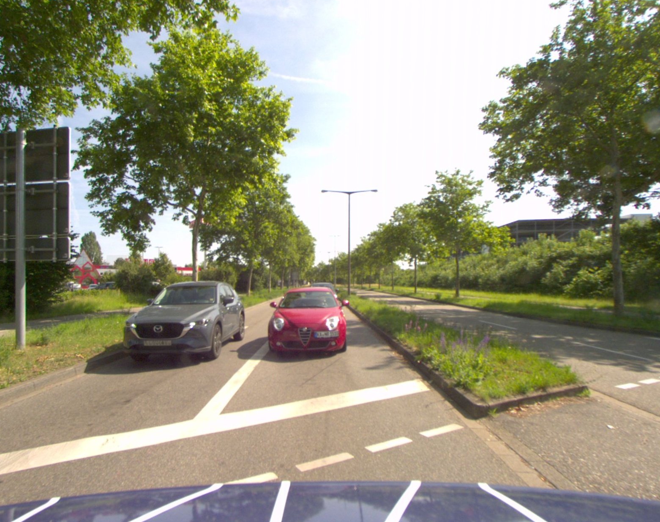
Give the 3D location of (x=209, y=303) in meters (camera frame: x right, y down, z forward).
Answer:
(-3.04, 1.07, 9.19)

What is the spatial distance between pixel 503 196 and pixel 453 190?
51.1 feet

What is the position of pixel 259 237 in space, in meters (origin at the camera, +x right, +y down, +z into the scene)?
(-6.59, -2.01, 34.24)

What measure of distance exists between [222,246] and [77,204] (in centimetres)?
2526

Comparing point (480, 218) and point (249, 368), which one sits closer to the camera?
point (249, 368)

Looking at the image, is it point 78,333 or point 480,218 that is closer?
point 78,333

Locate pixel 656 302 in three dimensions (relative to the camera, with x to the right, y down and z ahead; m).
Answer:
(20.80, 2.83, 27.49)

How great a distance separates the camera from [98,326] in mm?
11566

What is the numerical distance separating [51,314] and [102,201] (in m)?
6.02

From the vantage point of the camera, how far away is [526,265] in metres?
45.8

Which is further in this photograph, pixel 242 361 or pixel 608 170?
pixel 608 170

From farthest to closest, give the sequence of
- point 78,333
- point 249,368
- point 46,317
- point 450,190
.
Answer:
point 450,190 → point 46,317 → point 78,333 → point 249,368

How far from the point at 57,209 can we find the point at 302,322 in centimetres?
592

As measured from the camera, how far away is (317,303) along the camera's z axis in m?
10.3

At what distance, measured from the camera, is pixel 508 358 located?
7228mm

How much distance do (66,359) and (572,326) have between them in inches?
681

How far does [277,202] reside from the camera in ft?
108

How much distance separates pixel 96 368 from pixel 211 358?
2.24 metres

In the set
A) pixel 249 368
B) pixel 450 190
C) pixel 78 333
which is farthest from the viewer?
pixel 450 190

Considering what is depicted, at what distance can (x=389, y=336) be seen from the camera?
1048cm

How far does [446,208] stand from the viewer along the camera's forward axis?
33081 millimetres

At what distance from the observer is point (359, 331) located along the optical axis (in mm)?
13140

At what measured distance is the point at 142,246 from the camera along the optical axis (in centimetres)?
2006
